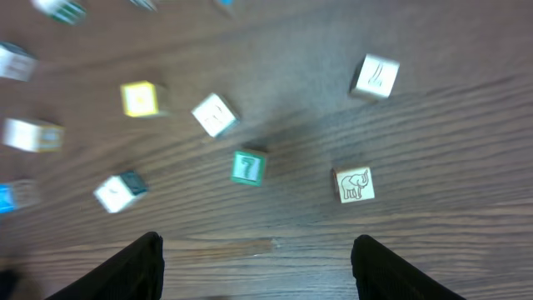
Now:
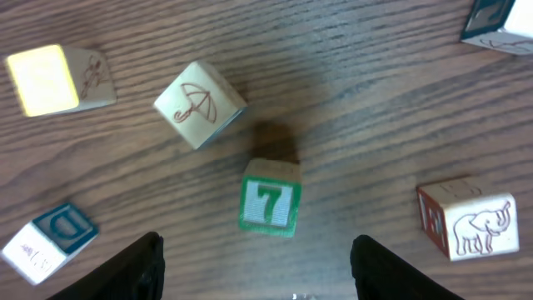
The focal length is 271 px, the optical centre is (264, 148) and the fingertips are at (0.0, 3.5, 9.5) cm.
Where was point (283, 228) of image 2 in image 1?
[254, 181]
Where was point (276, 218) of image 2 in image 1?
[251, 176]
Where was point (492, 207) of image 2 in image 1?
[359, 172]
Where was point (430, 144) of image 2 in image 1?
[338, 144]
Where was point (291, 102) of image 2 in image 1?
[264, 118]
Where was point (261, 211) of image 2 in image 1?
[243, 172]
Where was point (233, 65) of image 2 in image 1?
[234, 98]
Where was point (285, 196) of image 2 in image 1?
[256, 164]
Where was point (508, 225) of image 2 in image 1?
[367, 182]
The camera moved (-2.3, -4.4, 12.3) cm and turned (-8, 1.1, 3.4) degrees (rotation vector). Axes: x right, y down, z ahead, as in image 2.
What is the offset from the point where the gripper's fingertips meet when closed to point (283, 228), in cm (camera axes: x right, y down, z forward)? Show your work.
Same point in image 1: (254, 181)
Lens distortion: small
Corrected for the turn = (254, 181) rotated by (8, -1.1, -3.4) degrees = (250, 144)
Parallax in y = 144 − 228 = -84 px
Pixels from centre = 144 − 148 = -4 px
Depth = (focal length × move down − pixels from centre × move ahead) / parallax = (271 × (-4.4) − (-4) × 12.3) / (-84) = (-1192.4 − (-49.2)) / (-84) = -1143.2 / (-84) = 13.6 cm
Right of the camera = (x − centre x) × depth / focal length = (283 − 264) × 13.6 / 271 = 1.0 cm
Down from the camera = (y − centre y) × depth / focal length = (228 − 148) × 13.6 / 271 = 4.0 cm
From the fingertips = (right, down, depth) − fingertips = (1.0, 4.0, 13.6) − (0.0, 3.5, 9.5) = (1.0, 0.5, 4.1) cm
Would closing now pinch that exact spot? no
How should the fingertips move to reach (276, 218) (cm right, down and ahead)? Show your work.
Same point in image 1: (251, 176)
Lens distortion: small
Corrected for the turn = (251, 176) rotated by (8, -1.1, -3.4) degrees = (246, 139)
Parallax in y = 139 − 218 = -79 px
Pixels from centre = 139 − 148 = -9 px
Depth = (focal length × move down − pixels from centre × move ahead) / parallax = (271 × (-4.4) − (-9) × 12.3) / (-79) = (-1192.4 − (-110.7)) / (-79) = -1081.7 / (-79) = 13.7 cm
Right of the camera = (x − centre x) × depth / focal length = (276 − 264) × 13.7 / 271 = 0.6 cm
Down from the camera = (y − centre y) × depth / focal length = (218 − 148) × 13.7 / 271 = 3.5 cm
From the fingertips = (right, down, depth) − fingertips = (0.6, 3.5, 13.7) − (0.0, 3.5, 9.5) = (0.6, 0.0, 4.2) cm
Would closing now pinch that exact spot? no
